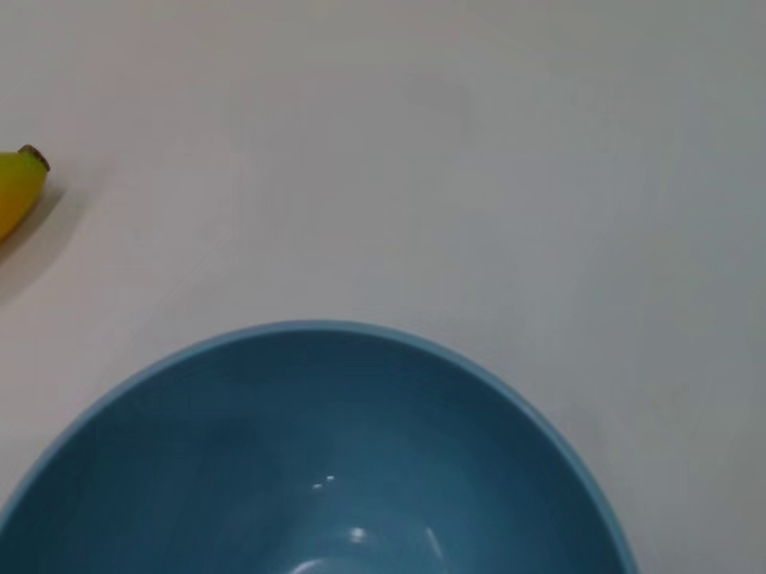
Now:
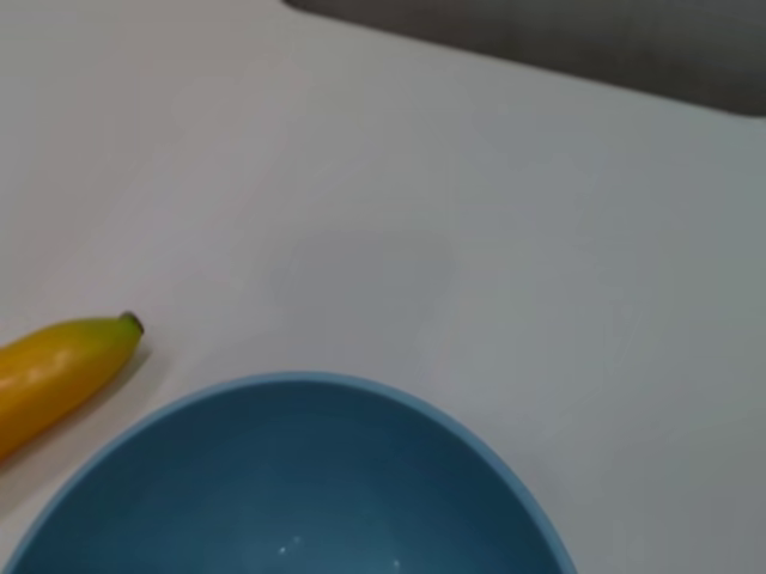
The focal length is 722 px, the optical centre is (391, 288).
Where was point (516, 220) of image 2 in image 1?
[486, 22]
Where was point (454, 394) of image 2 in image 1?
[415, 225]
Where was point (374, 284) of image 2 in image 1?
[320, 104]
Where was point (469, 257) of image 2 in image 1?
[431, 68]
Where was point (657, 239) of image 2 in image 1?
[650, 37]
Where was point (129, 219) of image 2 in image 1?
[29, 40]
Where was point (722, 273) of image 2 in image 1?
[723, 72]
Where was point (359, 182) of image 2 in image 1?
out of view
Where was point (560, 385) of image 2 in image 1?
[536, 210]
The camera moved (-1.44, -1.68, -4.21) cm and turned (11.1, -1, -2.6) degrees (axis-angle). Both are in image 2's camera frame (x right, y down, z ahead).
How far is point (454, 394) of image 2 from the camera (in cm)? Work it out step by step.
Same point in image 1: (415, 225)
Lens distortion: small
Corrected for the turn = (415, 225) rotated by (-11.1, 1, 2.6) degrees = (427, 367)
Parallax in x = 427 - 454 = -27 px
Pixels from centre = 427 - 391 = 36 px
Depth = (focal length * move right - pixels from centre * move ahead) / parallax = (722 * (-1.44) - 36 * (-4.21)) / (-27) = (-1039.68 - (-151.56)) / (-27) = -888.12 / (-27) = 32.9 cm
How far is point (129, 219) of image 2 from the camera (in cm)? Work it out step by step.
Same point in image 1: (29, 40)
Lens distortion: small
Corrected for the turn = (29, 40) rotated by (-11.1, 1, 2.6) degrees = (69, 175)
Parallax in x = 69 - 129 = -60 px
Pixels from centre = 69 - 391 = -322 px
Depth = (focal length * move right - pixels from centre * move ahead) / parallax = (722 * (-1.44) - (-322) * (-4.21)) / (-60) = (-1039.68 - 1355.62) / (-60) = -2395.3 / (-60) = 39.9 cm
